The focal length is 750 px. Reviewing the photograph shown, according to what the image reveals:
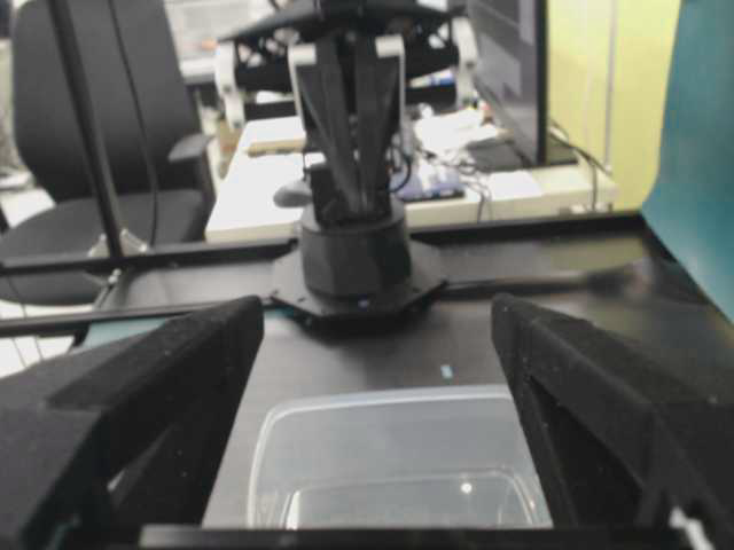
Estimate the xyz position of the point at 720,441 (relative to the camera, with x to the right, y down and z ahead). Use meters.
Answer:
(0.038, 0.017, 0.080)

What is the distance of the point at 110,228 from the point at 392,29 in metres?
0.560

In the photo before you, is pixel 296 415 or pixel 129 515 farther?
pixel 296 415

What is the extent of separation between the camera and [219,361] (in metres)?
0.138

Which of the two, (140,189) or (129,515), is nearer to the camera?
(129,515)

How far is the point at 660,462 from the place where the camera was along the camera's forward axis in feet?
0.294

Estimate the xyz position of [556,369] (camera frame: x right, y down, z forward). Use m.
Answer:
(0.033, 0.014, 0.126)

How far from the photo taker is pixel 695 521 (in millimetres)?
82

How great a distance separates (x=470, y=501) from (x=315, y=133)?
27.4 cm

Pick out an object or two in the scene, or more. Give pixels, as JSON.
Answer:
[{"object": "tub", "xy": [396, 464]}]

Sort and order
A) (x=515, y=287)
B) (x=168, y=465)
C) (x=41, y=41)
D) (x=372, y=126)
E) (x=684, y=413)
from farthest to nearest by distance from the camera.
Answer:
(x=41, y=41) → (x=515, y=287) → (x=372, y=126) → (x=168, y=465) → (x=684, y=413)

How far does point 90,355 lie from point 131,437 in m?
0.018

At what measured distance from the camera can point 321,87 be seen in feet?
1.448

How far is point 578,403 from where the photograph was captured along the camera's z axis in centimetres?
11.8

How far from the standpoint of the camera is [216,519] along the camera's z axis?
1.728 feet

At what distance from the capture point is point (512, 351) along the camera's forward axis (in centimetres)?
15.2

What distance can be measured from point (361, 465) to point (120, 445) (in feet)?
1.467

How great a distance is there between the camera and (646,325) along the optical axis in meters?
0.715
